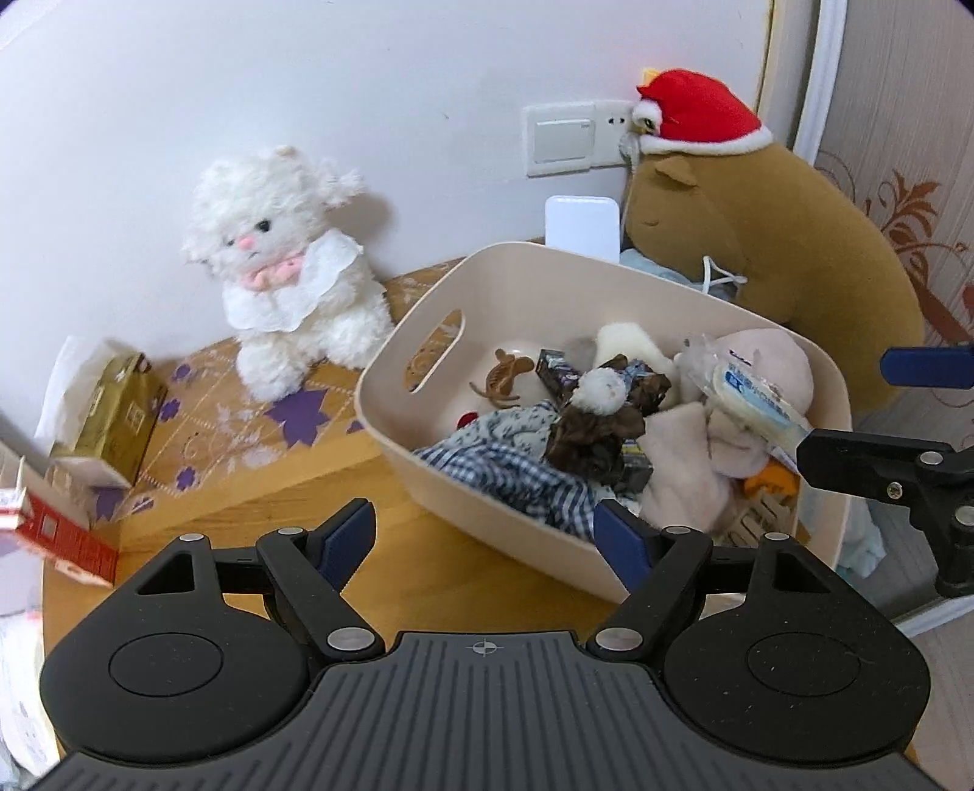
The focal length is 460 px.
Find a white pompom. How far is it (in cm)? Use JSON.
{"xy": [599, 390], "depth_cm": 25.0}
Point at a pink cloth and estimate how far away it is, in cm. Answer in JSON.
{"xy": [682, 462], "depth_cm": 26.1}
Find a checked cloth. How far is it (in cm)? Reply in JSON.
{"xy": [518, 468], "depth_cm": 25.1}
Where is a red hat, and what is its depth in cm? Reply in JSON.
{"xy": [703, 112], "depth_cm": 36.0}
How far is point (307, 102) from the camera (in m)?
0.324
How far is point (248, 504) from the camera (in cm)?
35.0
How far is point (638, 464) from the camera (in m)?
0.267
